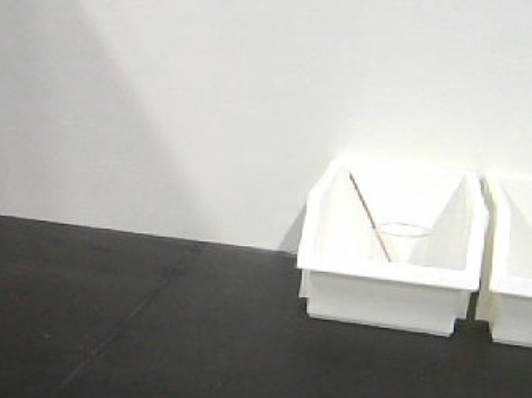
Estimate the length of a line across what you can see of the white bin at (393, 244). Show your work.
True size: about 15.1 cm
Endpoints: (302, 231), (481, 257)
Size in the image = sqrt((481 - 302)^2 + (257 - 231)^2) = 181 px
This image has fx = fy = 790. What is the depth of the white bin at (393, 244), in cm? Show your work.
Depth = focal length * true size / size in the image = 790 * 15.1 / 181 = 65.9 cm
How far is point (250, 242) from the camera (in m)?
0.941
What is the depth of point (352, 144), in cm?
87.6
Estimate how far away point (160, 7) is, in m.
0.872
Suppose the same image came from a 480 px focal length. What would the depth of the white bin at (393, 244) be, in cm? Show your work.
Depth = focal length * true size / size in the image = 480 * 15.1 / 181 = 40.0 cm
